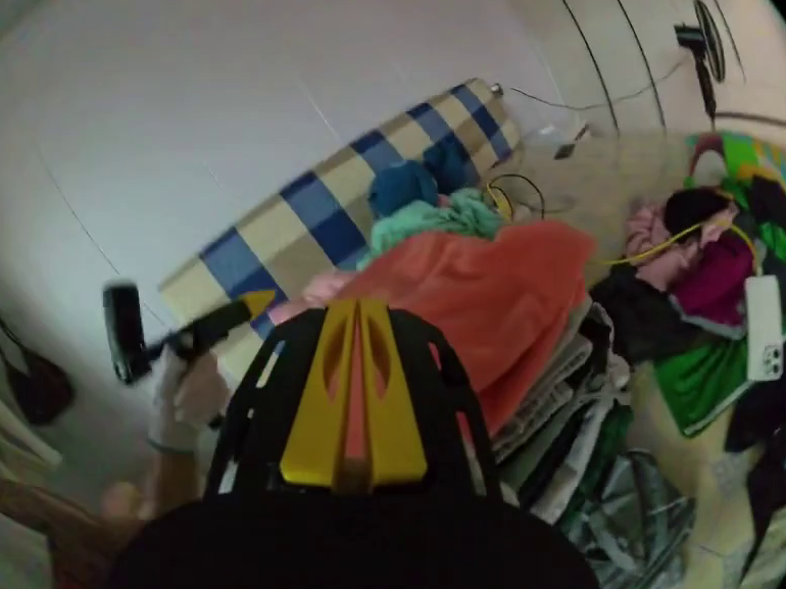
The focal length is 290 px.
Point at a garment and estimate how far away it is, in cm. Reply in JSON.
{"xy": [467, 214], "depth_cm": 91.2}
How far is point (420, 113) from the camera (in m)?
1.17
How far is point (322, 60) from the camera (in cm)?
100.7
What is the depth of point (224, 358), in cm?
96.4
